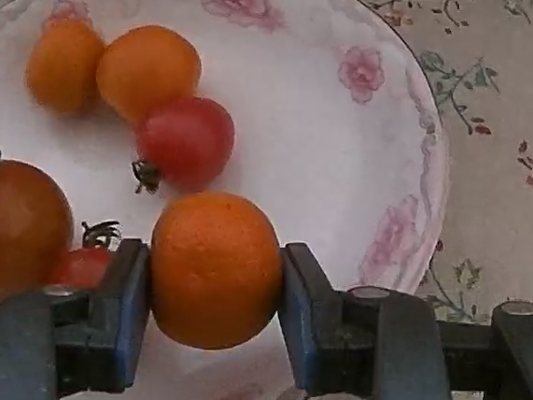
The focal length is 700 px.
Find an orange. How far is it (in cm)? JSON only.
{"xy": [216, 255], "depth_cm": 11.8}
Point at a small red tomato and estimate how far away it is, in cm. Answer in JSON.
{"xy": [185, 141], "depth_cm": 18.4}
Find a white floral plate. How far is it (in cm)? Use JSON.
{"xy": [341, 150], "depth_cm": 18.8}
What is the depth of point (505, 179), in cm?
18.3
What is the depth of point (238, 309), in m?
0.118
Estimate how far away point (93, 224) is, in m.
0.194
